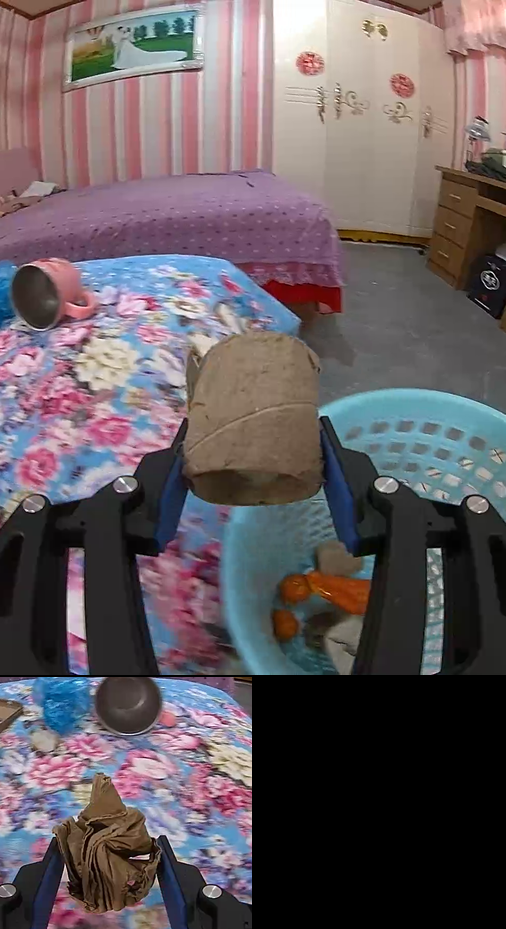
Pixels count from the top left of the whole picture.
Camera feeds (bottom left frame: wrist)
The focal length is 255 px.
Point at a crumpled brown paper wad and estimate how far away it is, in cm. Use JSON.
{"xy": [106, 849], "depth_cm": 9.0}
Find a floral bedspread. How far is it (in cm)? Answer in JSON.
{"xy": [190, 775], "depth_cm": 23.6}
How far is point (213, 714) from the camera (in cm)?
32.8
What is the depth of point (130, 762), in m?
0.248
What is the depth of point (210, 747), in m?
0.261
